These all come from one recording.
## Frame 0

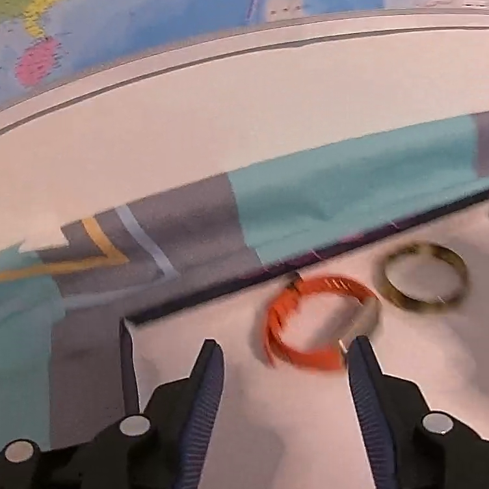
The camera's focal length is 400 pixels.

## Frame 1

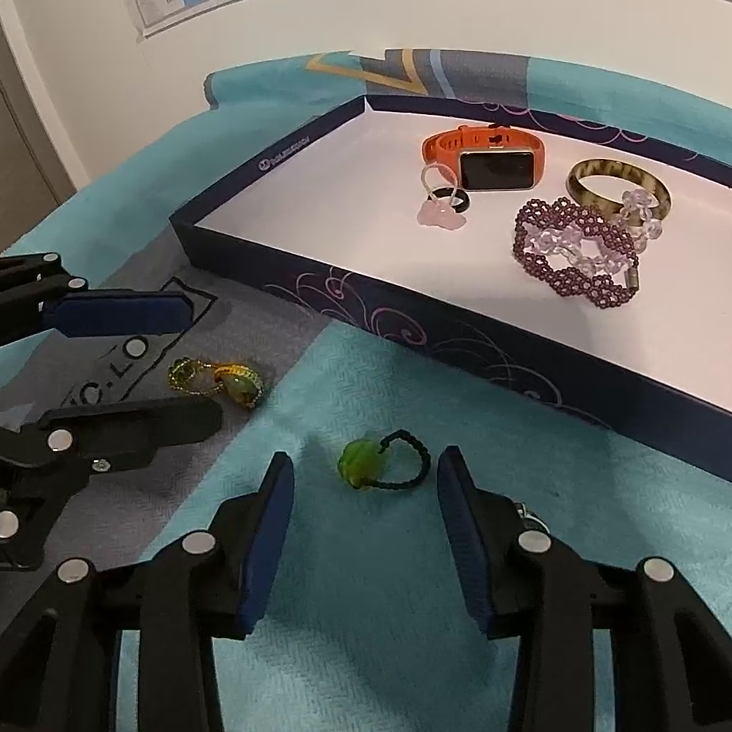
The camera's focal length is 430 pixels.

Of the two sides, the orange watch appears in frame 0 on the right.
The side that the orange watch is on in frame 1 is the right.
